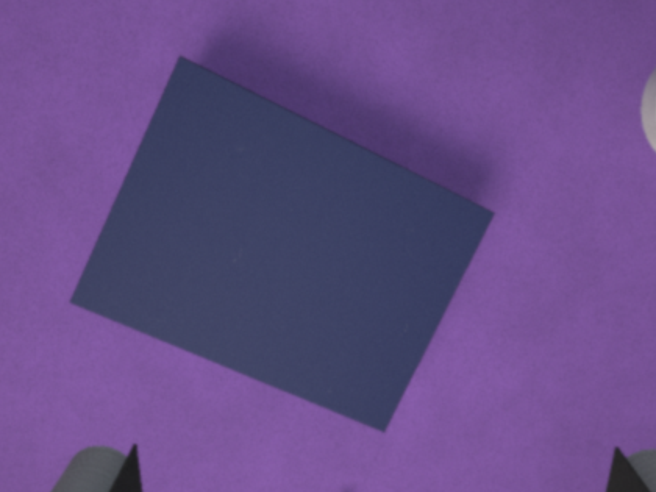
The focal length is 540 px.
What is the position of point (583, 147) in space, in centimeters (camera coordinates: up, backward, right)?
(7.0, -38.2, 18.2)

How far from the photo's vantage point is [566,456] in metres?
0.42

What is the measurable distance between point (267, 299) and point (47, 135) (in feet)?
0.58

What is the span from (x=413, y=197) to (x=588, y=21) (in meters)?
0.18

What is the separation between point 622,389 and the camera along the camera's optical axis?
413mm

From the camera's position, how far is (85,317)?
0.37 meters

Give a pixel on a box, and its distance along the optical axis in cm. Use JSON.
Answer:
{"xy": [280, 249], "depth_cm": 33.1}

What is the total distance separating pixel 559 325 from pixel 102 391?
330mm

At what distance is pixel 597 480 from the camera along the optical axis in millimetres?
423

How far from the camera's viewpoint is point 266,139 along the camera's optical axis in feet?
1.05

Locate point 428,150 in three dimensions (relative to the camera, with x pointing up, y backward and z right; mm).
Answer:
(66, -373, 70)

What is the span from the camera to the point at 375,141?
36.9cm

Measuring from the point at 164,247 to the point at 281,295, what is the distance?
0.07m

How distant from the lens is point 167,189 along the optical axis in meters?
0.32

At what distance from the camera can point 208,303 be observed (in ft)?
1.09
